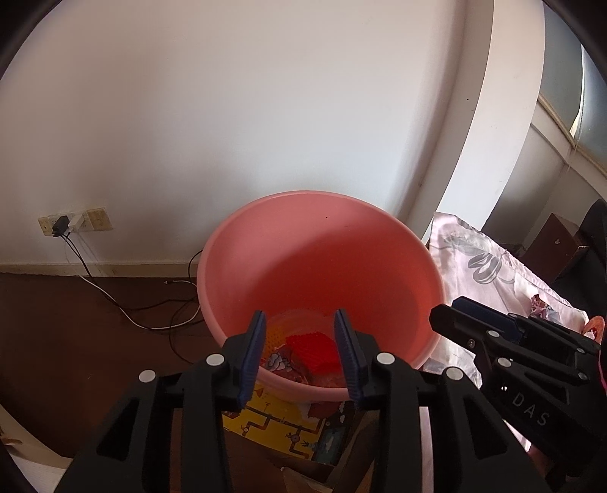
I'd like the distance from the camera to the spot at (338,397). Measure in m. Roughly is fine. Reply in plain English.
From the viewpoint of this photo, the spot at (338,397) is 0.12 meters away.
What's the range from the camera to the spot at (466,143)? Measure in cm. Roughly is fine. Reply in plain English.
The spot at (466,143) appears at a camera distance of 42 centimeters.
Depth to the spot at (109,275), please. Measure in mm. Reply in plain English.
The range from the camera to the spot at (109,275) is 713 millimeters.
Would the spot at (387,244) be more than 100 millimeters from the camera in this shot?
Yes
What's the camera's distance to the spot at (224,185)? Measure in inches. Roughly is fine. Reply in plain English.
In camera coordinates, the spot at (224,185) has a depth of 23 inches.
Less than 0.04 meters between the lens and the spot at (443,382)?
No
